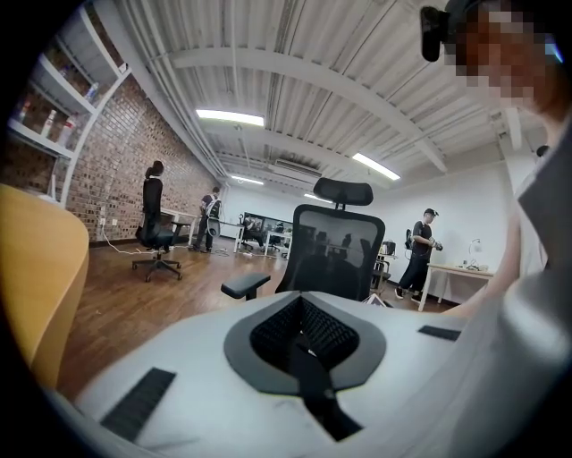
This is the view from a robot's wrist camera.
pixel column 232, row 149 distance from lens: 347.9 cm
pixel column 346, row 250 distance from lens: 68.0 cm
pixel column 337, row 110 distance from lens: 178.9 cm
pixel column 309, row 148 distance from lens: 280.8 cm
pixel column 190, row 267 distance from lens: 159.9 cm
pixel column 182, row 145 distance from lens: 226.8 cm
